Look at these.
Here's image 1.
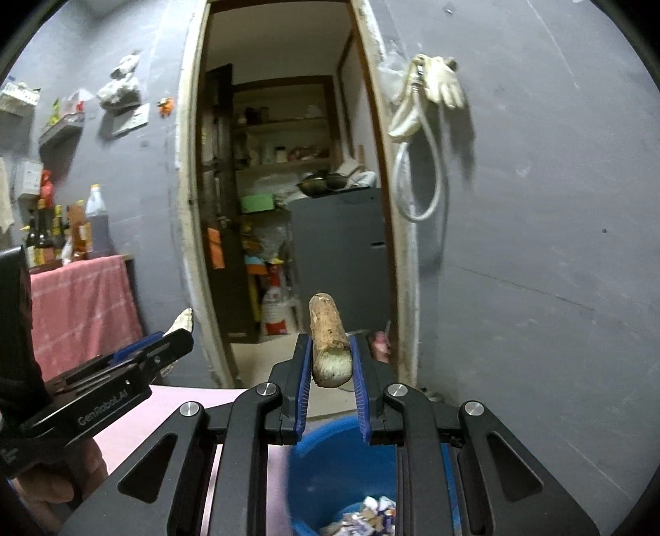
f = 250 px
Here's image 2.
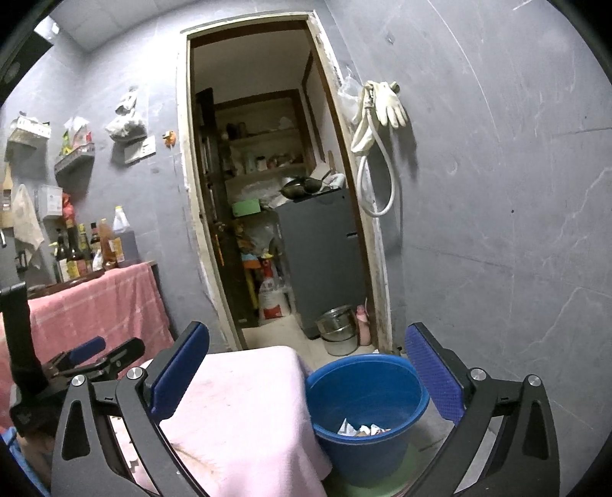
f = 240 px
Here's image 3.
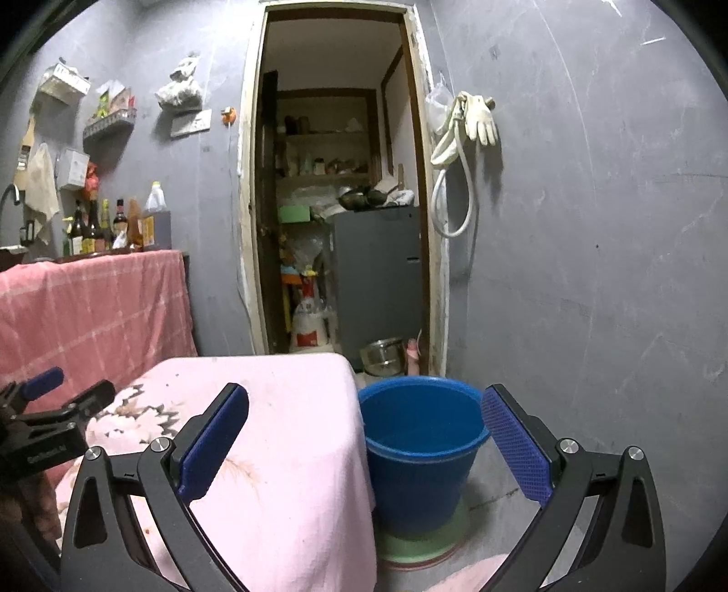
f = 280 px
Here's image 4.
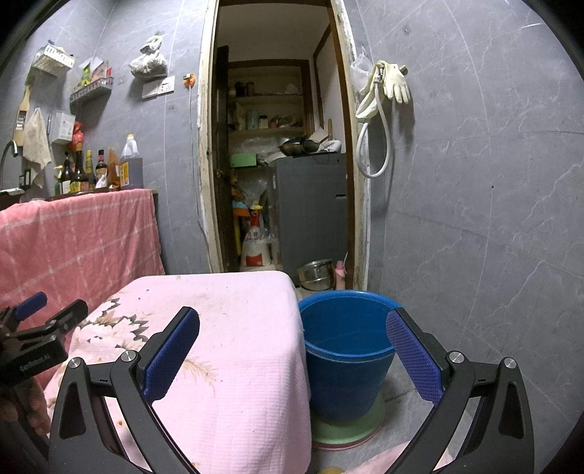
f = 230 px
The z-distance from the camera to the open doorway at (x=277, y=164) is 50.2 in.
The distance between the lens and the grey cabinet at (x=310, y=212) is 54.5 in.
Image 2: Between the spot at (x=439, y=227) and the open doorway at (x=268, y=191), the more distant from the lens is the open doorway at (x=268, y=191).
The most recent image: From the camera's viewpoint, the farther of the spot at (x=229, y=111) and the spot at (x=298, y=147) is the spot at (x=229, y=111).
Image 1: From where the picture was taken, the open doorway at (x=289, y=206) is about 43.5 in away.
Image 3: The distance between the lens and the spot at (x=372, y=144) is 80.4 in.
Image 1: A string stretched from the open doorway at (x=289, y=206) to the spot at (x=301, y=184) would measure 14.2 in.
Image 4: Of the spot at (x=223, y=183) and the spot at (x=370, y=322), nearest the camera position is the spot at (x=370, y=322).
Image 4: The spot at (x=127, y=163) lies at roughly 26.0 in from the camera.
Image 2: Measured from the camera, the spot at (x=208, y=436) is 10.3 in away.
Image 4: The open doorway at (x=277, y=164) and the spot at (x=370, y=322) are 40.7 in apart.
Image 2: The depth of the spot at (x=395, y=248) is 39.4 in.
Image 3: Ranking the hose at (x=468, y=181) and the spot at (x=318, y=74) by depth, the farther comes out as the spot at (x=318, y=74).
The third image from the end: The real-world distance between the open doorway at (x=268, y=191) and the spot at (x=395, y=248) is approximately 57.0 in.
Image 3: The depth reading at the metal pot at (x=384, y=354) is 49.6 in.
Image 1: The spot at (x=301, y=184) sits 54.9 in from the camera.
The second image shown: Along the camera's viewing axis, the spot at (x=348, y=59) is 33.4 in out.
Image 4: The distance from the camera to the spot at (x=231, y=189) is 69.8 in.
